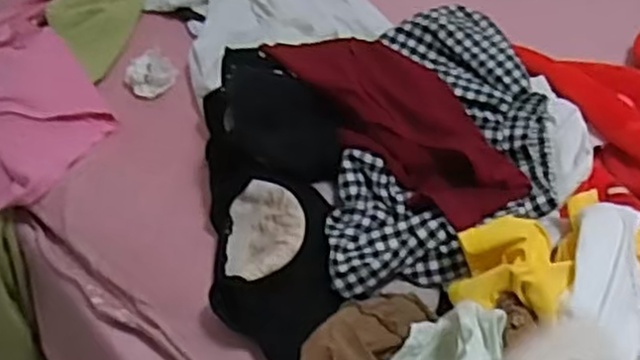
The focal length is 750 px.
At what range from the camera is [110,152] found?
3.158 ft

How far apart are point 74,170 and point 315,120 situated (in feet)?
1.04

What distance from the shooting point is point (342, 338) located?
67.9 centimetres

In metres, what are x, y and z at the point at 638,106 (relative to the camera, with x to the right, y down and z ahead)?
(0.397, -0.092, 0.895)

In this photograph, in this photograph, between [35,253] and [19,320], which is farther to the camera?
[19,320]

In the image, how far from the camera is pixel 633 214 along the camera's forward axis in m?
0.72

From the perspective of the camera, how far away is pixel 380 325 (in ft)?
2.35

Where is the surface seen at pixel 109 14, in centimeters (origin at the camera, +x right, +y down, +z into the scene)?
(-27.8, -22.1, 104.1)

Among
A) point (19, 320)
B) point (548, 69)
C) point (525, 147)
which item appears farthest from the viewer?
point (19, 320)

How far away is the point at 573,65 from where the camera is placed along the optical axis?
3.005 ft

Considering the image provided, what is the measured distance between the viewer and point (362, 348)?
689 mm

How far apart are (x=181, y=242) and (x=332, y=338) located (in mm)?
266

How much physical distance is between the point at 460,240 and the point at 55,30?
0.64 m

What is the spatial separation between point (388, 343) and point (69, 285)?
395 millimetres

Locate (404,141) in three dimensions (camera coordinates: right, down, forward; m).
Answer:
(0.091, -0.041, 0.786)

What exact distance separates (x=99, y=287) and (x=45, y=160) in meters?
0.18

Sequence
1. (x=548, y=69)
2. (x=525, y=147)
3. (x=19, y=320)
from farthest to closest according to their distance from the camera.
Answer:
(x=19, y=320) > (x=548, y=69) > (x=525, y=147)

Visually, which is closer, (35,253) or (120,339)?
(120,339)

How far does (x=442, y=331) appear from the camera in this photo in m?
0.73

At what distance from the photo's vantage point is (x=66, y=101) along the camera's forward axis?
991mm

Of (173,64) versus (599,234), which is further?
(173,64)

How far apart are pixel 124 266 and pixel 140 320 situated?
0.07 m

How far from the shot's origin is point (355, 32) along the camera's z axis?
1.01 meters
